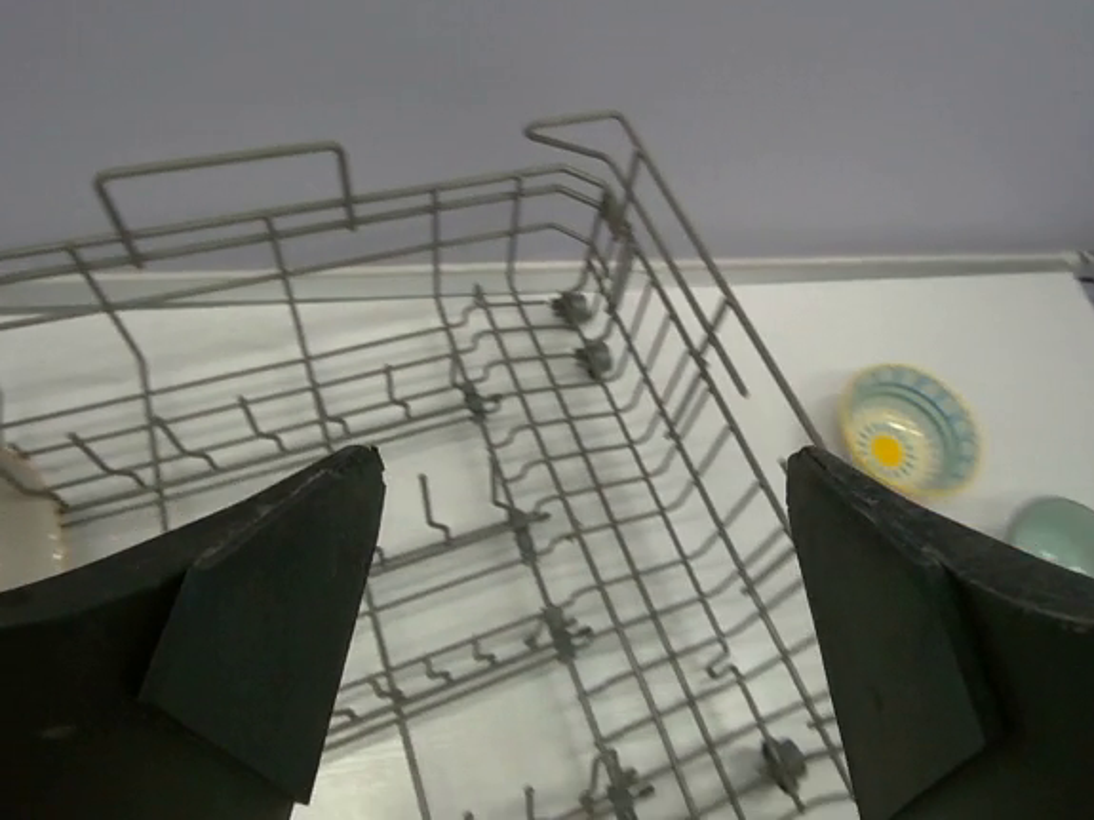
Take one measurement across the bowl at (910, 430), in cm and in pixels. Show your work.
Actual size ≈ 12.4 cm
Opposite edges: (843, 392), (977, 469)
Apparent size = sqrt((977 - 843)^2 + (469 - 392)^2) = 155 px
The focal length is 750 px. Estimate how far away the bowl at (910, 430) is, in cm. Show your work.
Distance from the camera = focal length * actual size / apparent size = 750 * 12.4 / 155 = 60.0 cm
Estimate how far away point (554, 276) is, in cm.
65.1
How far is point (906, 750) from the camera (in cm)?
9.0
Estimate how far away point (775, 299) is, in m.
0.717
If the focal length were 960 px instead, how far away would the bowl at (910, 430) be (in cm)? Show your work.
Distance from the camera = focal length * actual size / apparent size = 960 * 12.4 / 155 = 76.8 cm
